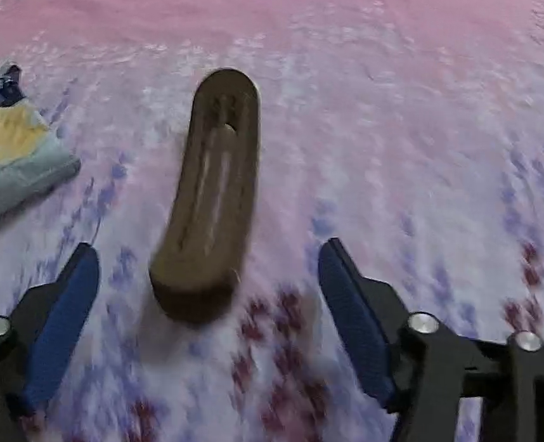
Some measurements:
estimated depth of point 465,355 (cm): 7
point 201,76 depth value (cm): 20
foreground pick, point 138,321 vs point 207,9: point 138,321
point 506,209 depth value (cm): 15
